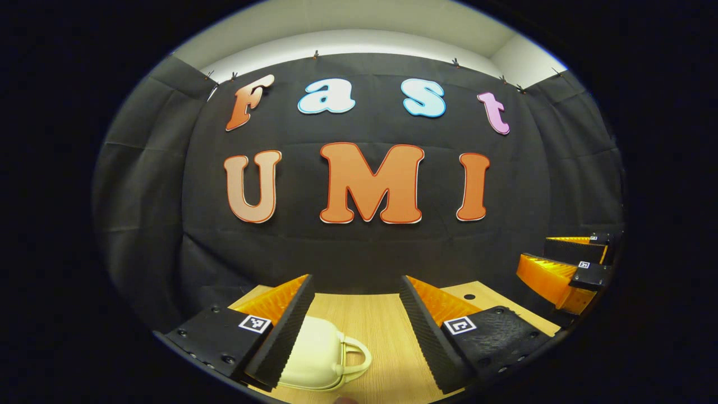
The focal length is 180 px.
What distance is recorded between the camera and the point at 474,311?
75 mm

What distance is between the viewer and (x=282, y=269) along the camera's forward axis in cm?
72.9

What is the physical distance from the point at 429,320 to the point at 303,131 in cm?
76.1

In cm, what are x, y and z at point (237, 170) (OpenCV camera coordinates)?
(-55.2, -17.9, 67.1)

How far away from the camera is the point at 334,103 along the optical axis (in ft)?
2.099

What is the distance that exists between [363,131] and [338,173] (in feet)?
0.712

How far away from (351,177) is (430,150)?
0.346 meters

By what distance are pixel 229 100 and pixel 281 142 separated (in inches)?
22.62

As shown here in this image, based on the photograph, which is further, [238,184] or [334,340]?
[238,184]

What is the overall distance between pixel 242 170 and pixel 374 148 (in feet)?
1.938

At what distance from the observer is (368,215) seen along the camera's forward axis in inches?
26.64

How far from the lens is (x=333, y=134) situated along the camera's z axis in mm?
654

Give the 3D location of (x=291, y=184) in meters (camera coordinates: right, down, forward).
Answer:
(-0.265, -0.093, 0.676)

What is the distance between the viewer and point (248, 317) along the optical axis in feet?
0.206

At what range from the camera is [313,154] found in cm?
66.4

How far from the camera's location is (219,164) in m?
0.667

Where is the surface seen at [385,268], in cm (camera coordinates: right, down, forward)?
(11.5, 30.5, 71.6)

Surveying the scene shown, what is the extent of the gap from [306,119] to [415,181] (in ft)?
1.746

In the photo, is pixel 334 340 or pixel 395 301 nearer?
pixel 334 340

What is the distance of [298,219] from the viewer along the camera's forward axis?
27.26 inches
